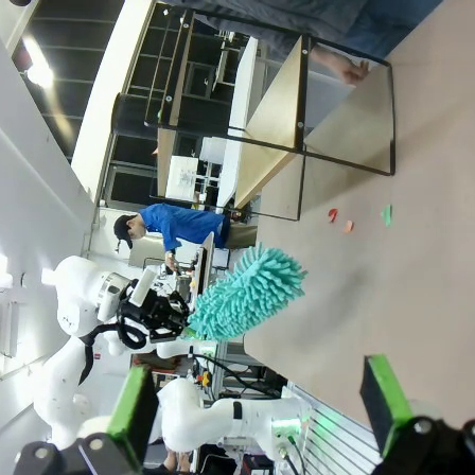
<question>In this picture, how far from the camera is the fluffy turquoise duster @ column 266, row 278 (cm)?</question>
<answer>58.7 cm</answer>
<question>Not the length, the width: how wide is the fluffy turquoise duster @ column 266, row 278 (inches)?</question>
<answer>3.8 in</answer>
